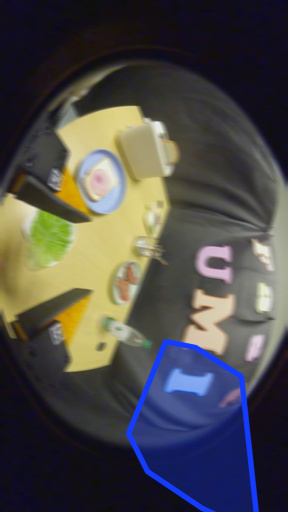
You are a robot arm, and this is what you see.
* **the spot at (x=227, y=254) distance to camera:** 0.726 m
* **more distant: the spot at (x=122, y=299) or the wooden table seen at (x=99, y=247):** the spot at (x=122, y=299)
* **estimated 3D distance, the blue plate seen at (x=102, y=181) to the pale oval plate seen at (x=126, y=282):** 0.405 m
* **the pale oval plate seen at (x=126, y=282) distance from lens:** 0.554 m
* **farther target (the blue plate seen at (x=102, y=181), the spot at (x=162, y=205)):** the spot at (x=162, y=205)
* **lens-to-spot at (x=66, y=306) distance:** 0.086 m
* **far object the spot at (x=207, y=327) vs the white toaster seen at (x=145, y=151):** the spot at (x=207, y=327)
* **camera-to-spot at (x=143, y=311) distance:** 0.752 m
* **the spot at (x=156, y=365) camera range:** 0.533 m
